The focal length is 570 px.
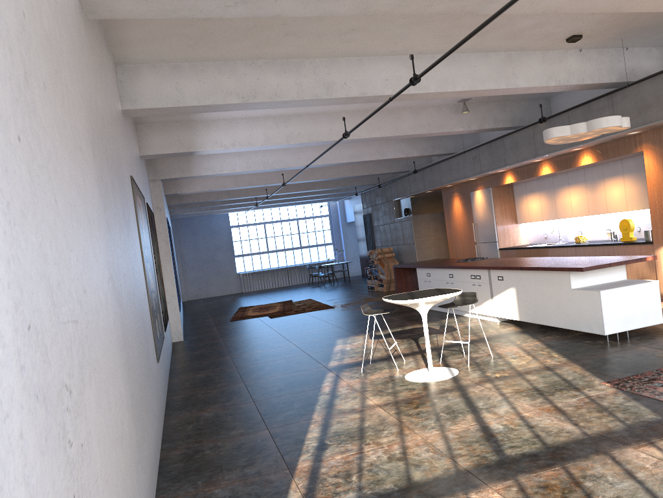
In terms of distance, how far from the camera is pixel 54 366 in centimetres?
175

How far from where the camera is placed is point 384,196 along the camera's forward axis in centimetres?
1830

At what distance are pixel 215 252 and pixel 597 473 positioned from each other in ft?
75.3

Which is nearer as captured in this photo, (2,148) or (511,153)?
(2,148)

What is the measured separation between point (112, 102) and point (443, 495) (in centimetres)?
448

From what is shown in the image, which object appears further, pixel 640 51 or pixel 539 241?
pixel 539 241

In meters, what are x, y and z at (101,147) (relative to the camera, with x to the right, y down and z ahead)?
(-1.73, -0.77, 3.89)

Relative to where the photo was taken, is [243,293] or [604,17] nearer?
[604,17]

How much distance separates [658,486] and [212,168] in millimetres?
10817

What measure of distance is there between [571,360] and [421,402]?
1.98 meters

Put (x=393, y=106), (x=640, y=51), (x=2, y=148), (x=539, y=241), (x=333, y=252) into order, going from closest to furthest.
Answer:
(x=2, y=148)
(x=640, y=51)
(x=393, y=106)
(x=539, y=241)
(x=333, y=252)

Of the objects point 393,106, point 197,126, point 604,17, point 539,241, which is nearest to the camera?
point 604,17

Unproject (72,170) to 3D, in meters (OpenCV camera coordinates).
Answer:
(-1.28, -0.41, 2.58)

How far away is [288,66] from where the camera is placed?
7050 mm

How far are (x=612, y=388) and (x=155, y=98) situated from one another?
18.8ft

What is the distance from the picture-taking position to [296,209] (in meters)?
26.3

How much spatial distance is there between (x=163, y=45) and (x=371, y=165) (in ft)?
35.3

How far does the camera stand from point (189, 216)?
2333 centimetres

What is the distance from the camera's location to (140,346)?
4664 mm

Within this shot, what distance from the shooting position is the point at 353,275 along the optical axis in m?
26.6

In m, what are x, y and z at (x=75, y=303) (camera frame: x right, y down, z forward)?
(-1.09, 0.16, 2.22)

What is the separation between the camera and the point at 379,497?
3.70m

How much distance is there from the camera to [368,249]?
20.5m
